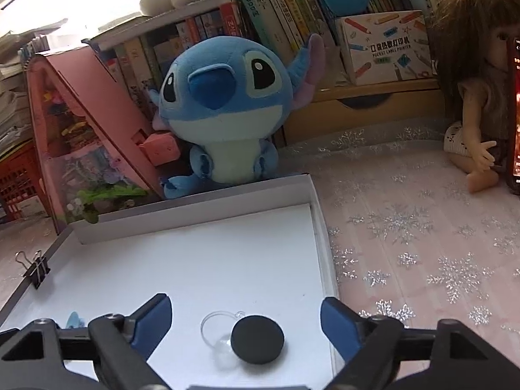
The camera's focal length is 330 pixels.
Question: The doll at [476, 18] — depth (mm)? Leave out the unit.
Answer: 224

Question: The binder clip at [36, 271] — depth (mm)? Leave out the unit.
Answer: 298

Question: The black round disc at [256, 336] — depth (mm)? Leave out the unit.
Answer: 194

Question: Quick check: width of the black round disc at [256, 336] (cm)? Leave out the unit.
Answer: 3.3

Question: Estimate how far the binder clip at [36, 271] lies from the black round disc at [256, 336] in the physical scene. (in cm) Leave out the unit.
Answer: 25.9

